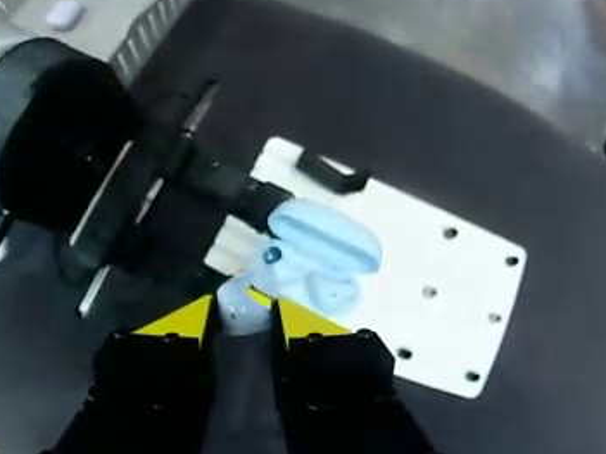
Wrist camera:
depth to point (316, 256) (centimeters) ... 14.9
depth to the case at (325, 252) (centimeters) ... 14.8
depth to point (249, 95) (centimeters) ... 35.3
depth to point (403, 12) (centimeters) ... 128.1
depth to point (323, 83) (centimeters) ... 36.3
